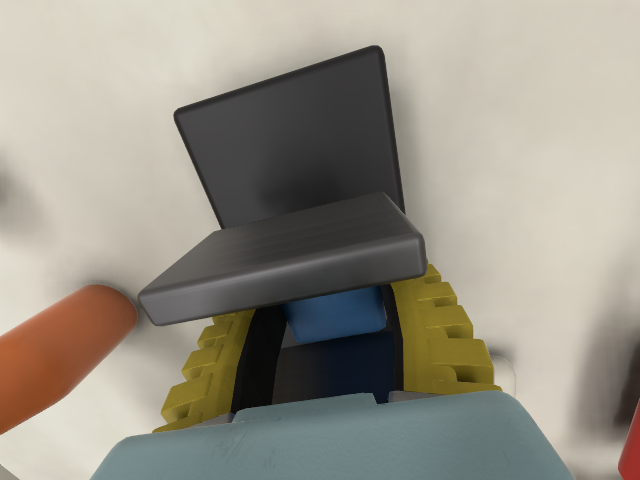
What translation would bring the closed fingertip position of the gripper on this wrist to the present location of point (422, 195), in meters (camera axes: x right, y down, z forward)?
(0.077, -0.057, 0.061)

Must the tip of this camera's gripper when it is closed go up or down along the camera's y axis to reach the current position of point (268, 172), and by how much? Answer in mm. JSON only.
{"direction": "up", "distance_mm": 61}

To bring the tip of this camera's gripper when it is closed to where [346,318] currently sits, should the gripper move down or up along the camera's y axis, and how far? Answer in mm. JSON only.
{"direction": "down", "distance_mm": 18}

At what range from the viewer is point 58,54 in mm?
173

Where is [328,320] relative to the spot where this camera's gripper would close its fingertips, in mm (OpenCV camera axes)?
(-1, 20, -13)

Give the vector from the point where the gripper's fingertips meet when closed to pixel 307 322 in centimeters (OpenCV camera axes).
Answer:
(-1.1, 2.1, -1.2)

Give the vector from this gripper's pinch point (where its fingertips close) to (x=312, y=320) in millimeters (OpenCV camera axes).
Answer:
(-9, 20, -12)

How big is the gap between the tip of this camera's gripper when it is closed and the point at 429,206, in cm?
11.7

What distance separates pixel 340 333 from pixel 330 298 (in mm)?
22

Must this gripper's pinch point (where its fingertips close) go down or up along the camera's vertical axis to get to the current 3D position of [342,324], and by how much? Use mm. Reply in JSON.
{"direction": "down", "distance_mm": 22}

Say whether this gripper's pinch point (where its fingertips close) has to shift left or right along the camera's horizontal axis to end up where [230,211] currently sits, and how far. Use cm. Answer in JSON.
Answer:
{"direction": "left", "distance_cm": 6.1}

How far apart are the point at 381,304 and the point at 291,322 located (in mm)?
47

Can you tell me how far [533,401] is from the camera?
0.936ft

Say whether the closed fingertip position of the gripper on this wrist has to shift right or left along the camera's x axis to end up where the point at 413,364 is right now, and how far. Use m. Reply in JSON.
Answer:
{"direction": "right", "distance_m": 0.018}

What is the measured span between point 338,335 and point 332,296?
0.082 ft

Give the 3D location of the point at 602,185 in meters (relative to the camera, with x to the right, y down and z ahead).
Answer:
(0.217, -0.042, 0.190)

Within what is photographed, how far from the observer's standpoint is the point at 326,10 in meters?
0.157

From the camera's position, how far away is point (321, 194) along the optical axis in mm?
150

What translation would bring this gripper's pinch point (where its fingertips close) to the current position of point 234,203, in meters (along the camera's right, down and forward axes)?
(-0.058, -0.044, 0.016)

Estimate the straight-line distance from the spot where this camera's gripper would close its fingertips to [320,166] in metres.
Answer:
0.064
